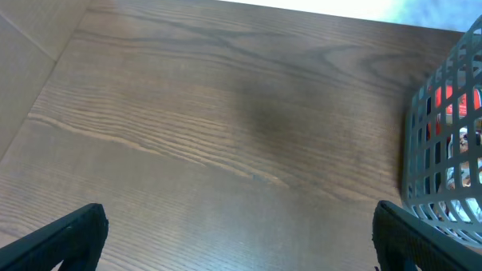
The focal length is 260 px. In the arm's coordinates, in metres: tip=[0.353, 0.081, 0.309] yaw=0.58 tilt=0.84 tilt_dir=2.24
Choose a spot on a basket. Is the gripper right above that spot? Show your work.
Basket: at (442, 181)
Where the gripper would land: (246, 229)
Gap right in the picture ≈ 0.206 m
Gap up in the picture ≈ 0.047 m
Picture right, in the arm's axes = (cos(yaw), sin(yaw)) = (cos(0.58), sin(0.58)) = (0.836, 0.548)
Picture up, in the arm's axes = (-sin(yaw), cos(yaw)) = (-0.548, 0.836)
Move = gap right * picture right + gap up * picture up = 0.206 * (0.836, 0.548) + 0.047 * (-0.548, 0.836) = (0.146, 0.152) m
New position = tip + move = (0.353, 0.081) + (0.146, 0.152) = (0.499, 0.233) m
Length of the move = sqrt(0.146^2 + 0.152^2) = 0.211 m
Lined up (within 0.02 m)? 0.211 >= 0.02, so no
